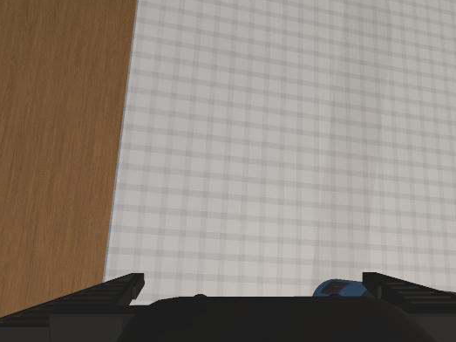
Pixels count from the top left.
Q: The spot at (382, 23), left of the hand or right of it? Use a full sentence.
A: From the hand's current position, the spot at (382, 23) is to the right.
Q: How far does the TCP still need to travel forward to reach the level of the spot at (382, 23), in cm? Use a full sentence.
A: The forward distance from the fingertips along the gripper's axis to the spot at (382, 23) is 29 cm.
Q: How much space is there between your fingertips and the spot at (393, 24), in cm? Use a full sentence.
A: Measured at the fingertips, my distance to the spot at (393, 24) is 40 cm.
